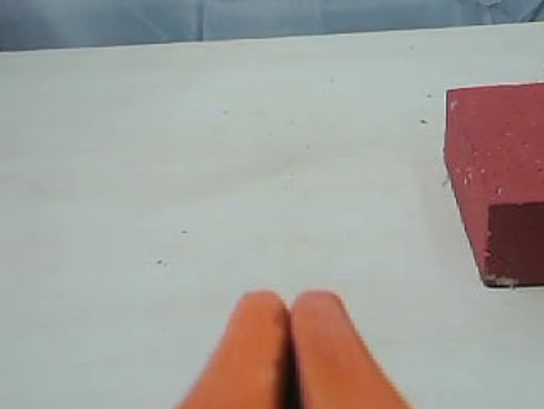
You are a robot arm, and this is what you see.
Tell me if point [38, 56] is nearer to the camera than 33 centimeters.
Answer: no
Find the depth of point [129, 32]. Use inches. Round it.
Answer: 30 inches
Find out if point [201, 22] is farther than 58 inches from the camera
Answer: no
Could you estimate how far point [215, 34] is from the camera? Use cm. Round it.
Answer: 76 centimeters
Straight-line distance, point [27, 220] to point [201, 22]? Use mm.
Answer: 325 millimeters
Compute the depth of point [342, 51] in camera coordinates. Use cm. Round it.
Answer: 66 centimeters
